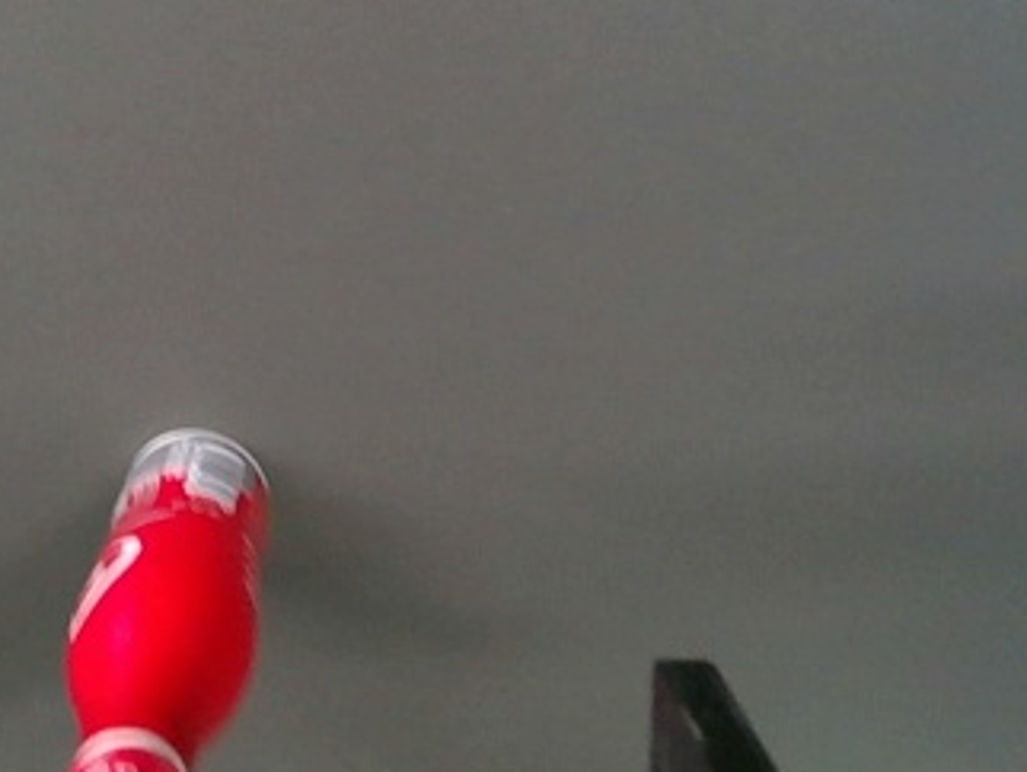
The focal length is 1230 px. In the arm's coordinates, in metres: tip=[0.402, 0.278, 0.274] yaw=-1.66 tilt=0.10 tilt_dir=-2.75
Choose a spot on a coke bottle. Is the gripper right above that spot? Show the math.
Coke bottle: at (161, 655)
Going straight down, the gripper lands at: (288, 234)
Error right in the picture ~ -0.035 m
Error up in the picture ~ -0.085 m
Picture right, in the arm's axes = (cos(yaw), sin(yaw)) = (cos(-1.66), sin(-1.66)) = (-0.089, -0.996)
Picture up, in the arm's axes = (-sin(yaw), cos(yaw)) = (0.996, -0.089)
Move = error right * picture right + error up * picture up = -0.035 * (-0.089, -0.996) + (-0.085) * (0.996, -0.089) = (-0.082, 0.042) m
Goal = tip + move = (0.402, 0.278) + (-0.082, 0.042) = (0.320, 0.320) m
Length of the move = sqrt((-0.082)**2 + 0.042**2) = 0.092 m
Lined up (within 0.02 m)? 0.092 >= 0.02, so no
